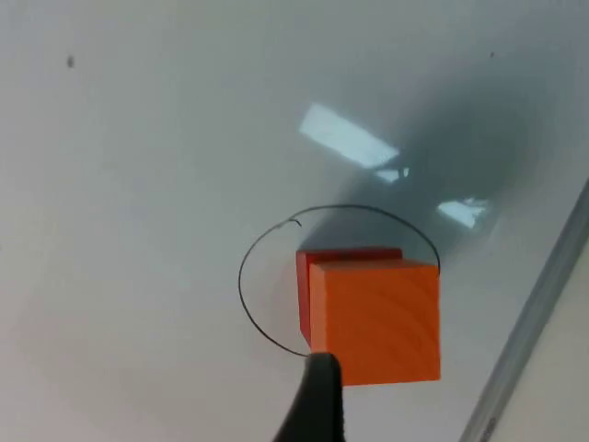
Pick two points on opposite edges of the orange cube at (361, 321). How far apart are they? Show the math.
Actual size: about 6.1 cm
Opposite edges: (311, 323), (439, 320)
Apparent size = sqrt((439 - 311)^2 + (323 - 320)^2) = 128 px
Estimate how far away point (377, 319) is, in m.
0.239
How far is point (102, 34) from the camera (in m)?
0.324
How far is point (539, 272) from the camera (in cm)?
34.9
